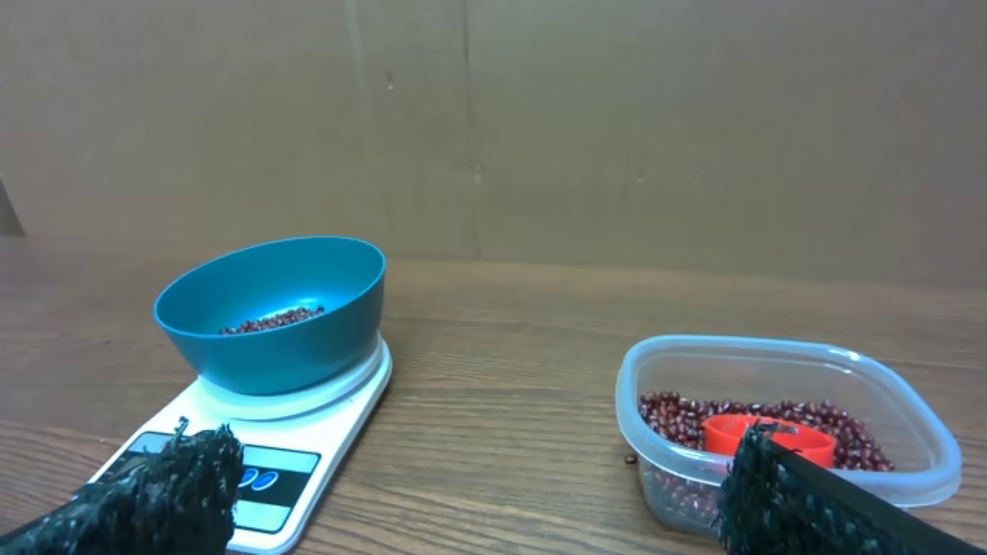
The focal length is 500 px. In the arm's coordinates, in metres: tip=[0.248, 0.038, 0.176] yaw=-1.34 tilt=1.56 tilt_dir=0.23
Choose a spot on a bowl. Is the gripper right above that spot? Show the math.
Bowl: at (310, 272)
Where the gripper would land: below the image
Gap right in the image ≈ -0.172 m
Gap up in the image ≈ 0.348 m
Image right, in the arm's axes = (cos(yaw), sin(yaw)) = (cos(-1.34), sin(-1.34)) = (0.229, -0.973)
Image up, in the arm's axes = (-sin(yaw), cos(yaw)) = (0.973, 0.229)
Move = gap right × image right + gap up × image up = -0.172 × (0.229, -0.973) + 0.348 × (0.973, 0.229) = (0.299, 0.247) m
Goal = tip + move = (0.248, 0.038) + (0.299, 0.247) = (0.547, 0.285) m
Length of the move = √(0.299² + 0.247²) = 0.388 m
Lined up (within 0.02 m)? 0.388 ≥ 0.02, so no
